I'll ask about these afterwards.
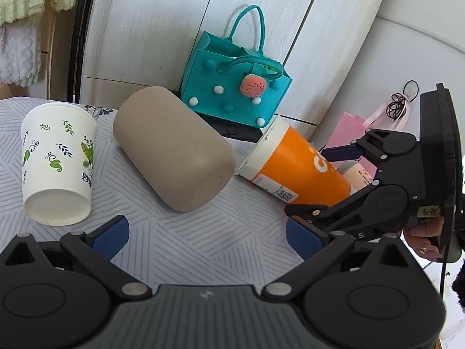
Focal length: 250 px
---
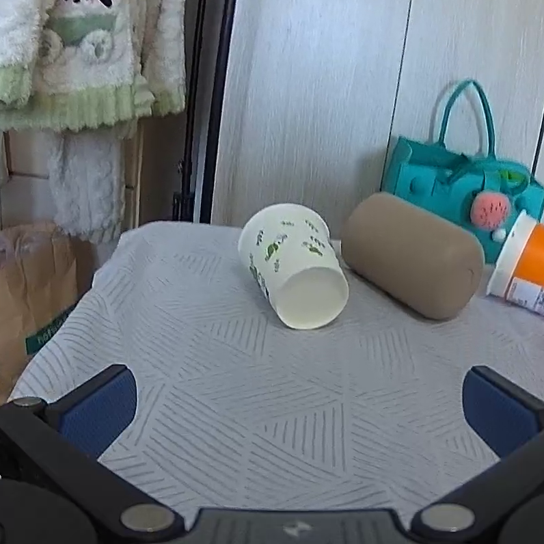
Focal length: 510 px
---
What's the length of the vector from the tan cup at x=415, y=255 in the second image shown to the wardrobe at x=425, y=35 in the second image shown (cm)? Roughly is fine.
Around 72cm.
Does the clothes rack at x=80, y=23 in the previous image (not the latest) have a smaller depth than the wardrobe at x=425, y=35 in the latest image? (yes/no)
Yes.
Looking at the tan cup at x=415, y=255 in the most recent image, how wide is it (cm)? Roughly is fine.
Around 8cm.
